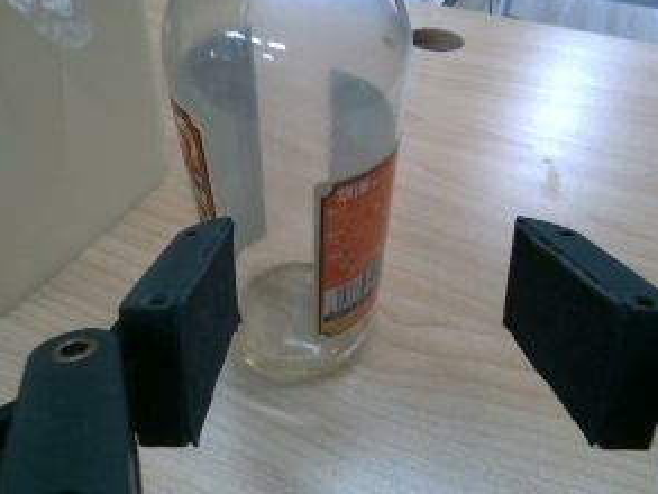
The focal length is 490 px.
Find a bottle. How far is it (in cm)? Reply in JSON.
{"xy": [286, 32], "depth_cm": 9.9}
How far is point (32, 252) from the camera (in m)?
0.202
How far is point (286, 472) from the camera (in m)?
0.158
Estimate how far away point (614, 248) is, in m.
0.237
